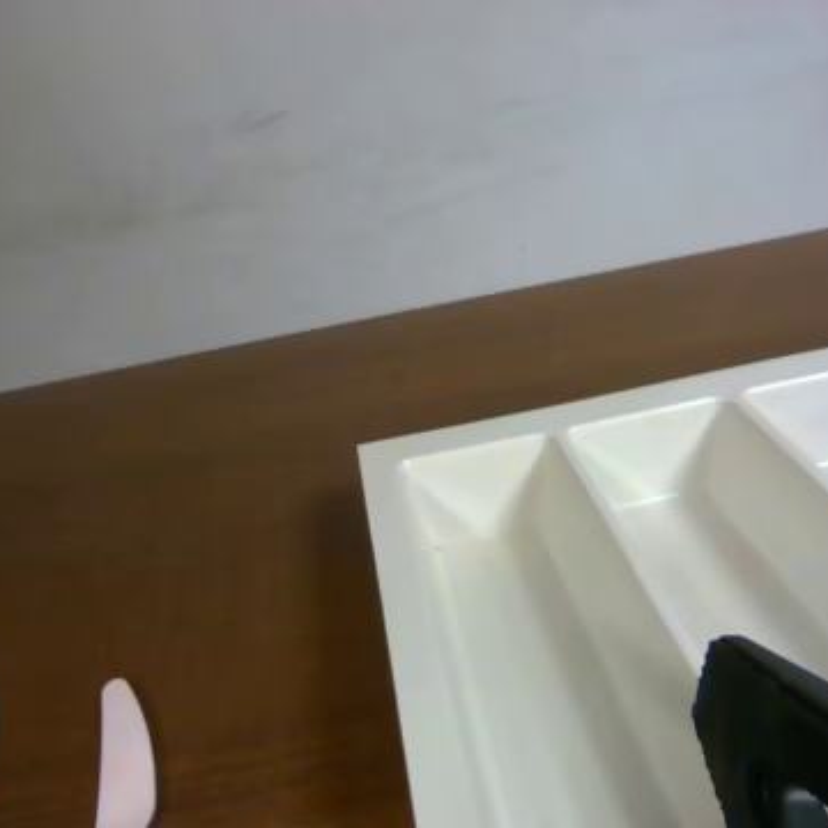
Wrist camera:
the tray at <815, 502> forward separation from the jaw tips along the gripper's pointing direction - 169 millimetres
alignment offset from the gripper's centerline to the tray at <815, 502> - 178 millimetres right / 82 millimetres down
